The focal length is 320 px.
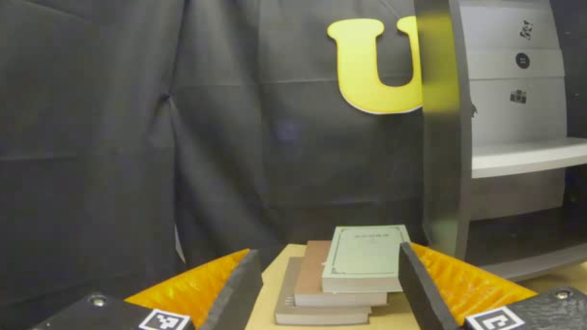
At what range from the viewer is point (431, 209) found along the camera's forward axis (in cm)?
59.5

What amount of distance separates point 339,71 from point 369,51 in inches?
4.36

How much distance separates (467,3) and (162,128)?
37.90 inches

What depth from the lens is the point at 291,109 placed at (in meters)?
0.90

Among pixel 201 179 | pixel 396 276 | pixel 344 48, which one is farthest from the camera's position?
pixel 201 179

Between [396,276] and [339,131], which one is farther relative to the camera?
[339,131]

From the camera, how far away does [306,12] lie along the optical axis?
33.60 inches

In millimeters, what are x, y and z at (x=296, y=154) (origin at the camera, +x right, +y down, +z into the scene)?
(8, -35, 919)

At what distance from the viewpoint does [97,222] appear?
686mm

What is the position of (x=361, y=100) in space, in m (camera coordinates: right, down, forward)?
(0.191, -0.205, 0.838)

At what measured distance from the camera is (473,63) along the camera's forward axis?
23.18 inches

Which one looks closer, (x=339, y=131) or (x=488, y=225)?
(x=488, y=225)

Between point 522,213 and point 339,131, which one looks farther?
point 339,131

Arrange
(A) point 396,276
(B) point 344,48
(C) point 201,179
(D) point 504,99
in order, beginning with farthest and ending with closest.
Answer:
(C) point 201,179 > (B) point 344,48 > (D) point 504,99 > (A) point 396,276

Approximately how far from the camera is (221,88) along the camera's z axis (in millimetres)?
919

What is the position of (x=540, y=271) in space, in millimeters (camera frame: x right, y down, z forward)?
(381, 234, 361)

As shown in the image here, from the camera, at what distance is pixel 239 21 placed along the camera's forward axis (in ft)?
2.94

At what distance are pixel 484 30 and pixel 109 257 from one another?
1.18 metres

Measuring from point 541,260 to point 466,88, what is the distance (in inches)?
14.92

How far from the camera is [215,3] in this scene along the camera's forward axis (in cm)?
89.1

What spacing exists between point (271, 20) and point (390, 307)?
956mm

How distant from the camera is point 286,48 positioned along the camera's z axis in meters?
0.88

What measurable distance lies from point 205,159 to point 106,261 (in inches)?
19.25
